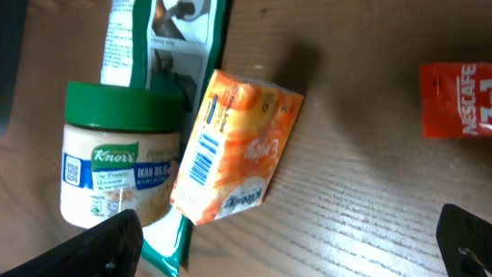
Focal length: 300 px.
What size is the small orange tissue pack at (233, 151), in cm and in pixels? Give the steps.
Actual span ~ 7.4 cm
Edge pixels: (207, 221), (259, 82)
Span in pixels = sqrt((259 - 207)**2 + (221 - 82)**2) = 148 px
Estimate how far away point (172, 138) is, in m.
0.19
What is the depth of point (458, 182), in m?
0.13
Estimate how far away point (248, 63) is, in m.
0.19
